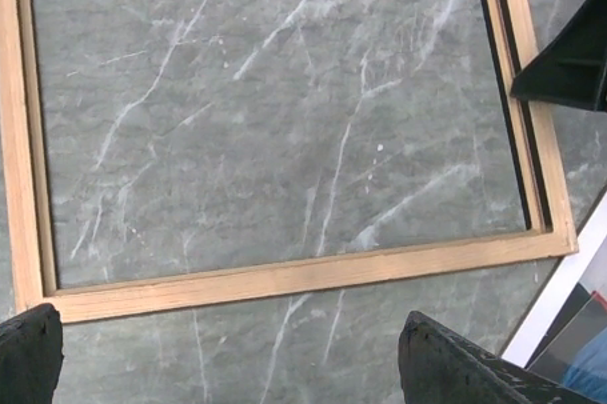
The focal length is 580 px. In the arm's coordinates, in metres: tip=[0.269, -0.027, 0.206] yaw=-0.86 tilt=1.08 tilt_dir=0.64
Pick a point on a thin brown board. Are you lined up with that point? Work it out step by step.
Thin brown board: at (232, 284)
Where the gripper would land if lowered vertically: (201, 342)
Error right in the picture ~ 0.018 m
Error up in the picture ~ 0.033 m
Picture right, in the arm's axes = (cos(yaw), sin(yaw)) = (cos(-0.86), sin(-0.86)) = (0.652, -0.758)
Picture up, in the arm's axes = (-sin(yaw), cos(yaw)) = (0.758, 0.652)
Move = error right * picture right + error up * picture up = 0.018 * (0.652, -0.758) + 0.033 * (0.758, 0.652) = (0.037, 0.008) m
Goal = tip + move = (0.269, -0.027) + (0.037, 0.008) = (0.306, -0.019) m
Length of the move = sqrt(0.037**2 + 0.008**2) = 0.038 m
Lined up (within 0.02 m)? 0.038 >= 0.02, so no
